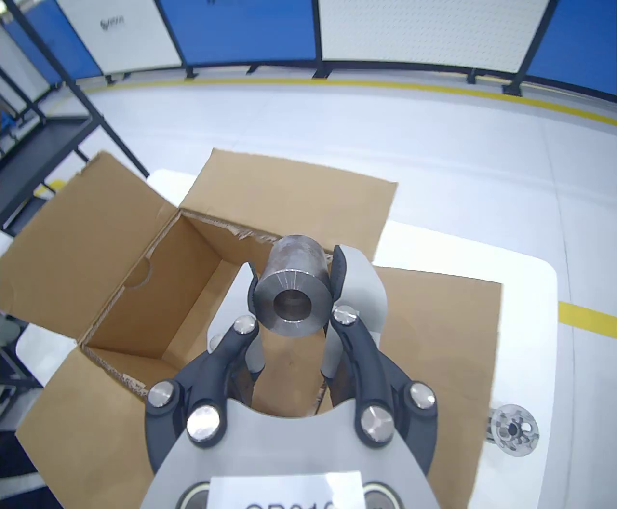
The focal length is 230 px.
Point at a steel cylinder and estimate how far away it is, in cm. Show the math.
Location: (294, 298)
Edges: (254, 291), (329, 281)
Size in pixels = sqrt((329 - 254)**2 + (291 - 281)**2) = 76 px
Physical size ~ 3.3 cm
Distance = focal length * physical size / size in pixels = 230 * 3.3 / 76 = 10.0 cm
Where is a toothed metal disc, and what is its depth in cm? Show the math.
Location: (514, 430)
Edges: (510, 455), (516, 405)
Size in pixels = sqrt((516 - 510)**2 + (455 - 405)**2) = 50 px
Physical size ~ 5.6 cm
Distance = focal length * physical size / size in pixels = 230 * 5.6 / 50 = 25.8 cm
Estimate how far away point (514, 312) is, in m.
0.36
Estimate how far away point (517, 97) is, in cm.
155.9
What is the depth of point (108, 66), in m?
2.54
